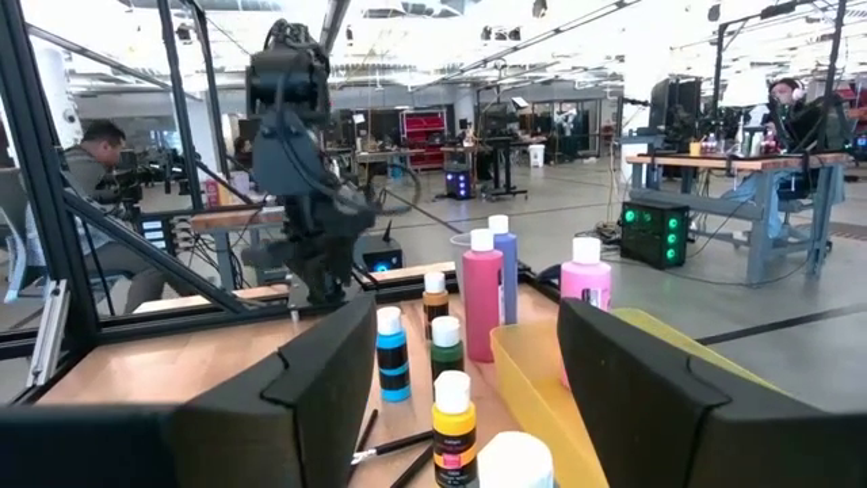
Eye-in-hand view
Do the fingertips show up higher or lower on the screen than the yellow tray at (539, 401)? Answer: higher
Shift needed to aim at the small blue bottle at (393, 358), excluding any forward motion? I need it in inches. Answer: 2 inches left and 9 inches down
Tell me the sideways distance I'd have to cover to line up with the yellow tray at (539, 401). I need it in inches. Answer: 3 inches right
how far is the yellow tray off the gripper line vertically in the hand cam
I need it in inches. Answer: 8 inches down
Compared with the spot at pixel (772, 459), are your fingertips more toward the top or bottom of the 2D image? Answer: top
